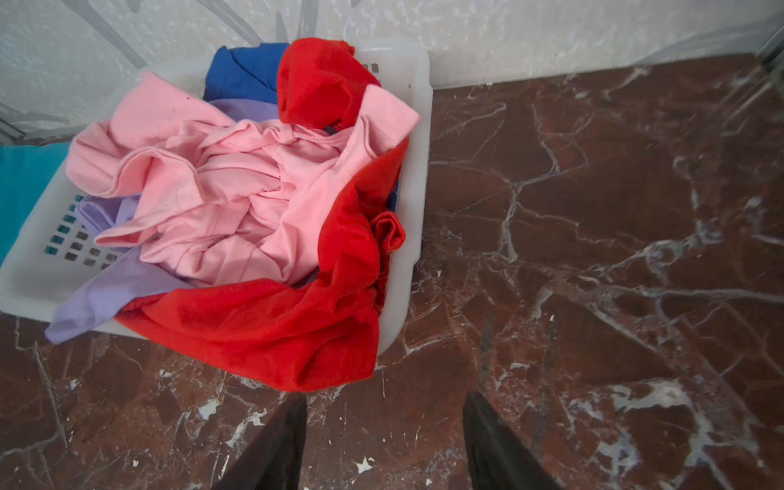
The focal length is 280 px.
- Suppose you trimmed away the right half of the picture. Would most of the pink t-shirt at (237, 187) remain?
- Yes
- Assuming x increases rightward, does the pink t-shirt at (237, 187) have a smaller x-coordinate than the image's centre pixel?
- Yes
